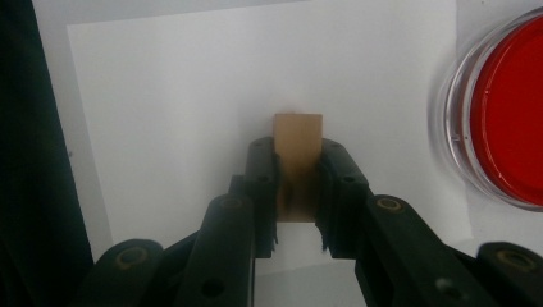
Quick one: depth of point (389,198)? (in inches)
~2.9 in
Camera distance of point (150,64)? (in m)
~0.103 m
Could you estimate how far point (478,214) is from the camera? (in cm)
~12.2 cm
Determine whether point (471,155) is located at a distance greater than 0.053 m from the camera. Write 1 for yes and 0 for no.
1
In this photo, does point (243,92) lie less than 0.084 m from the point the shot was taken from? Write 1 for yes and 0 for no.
0
